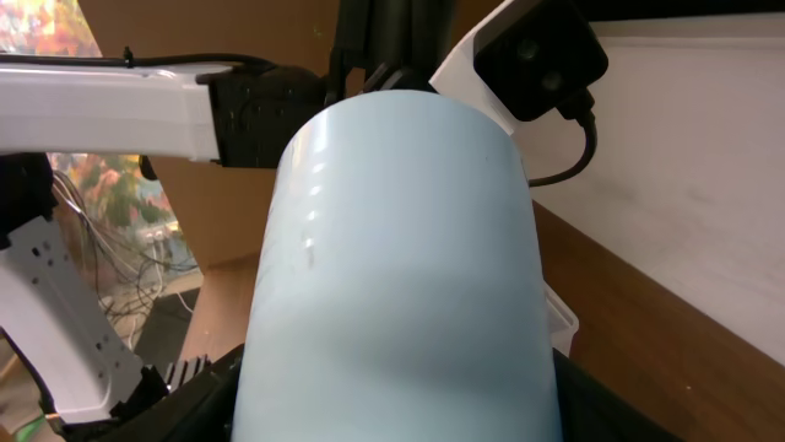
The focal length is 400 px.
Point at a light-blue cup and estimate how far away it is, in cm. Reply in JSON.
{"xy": [393, 283], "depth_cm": 6.9}
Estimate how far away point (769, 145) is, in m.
0.446
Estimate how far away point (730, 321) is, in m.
0.540
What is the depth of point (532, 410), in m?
0.069
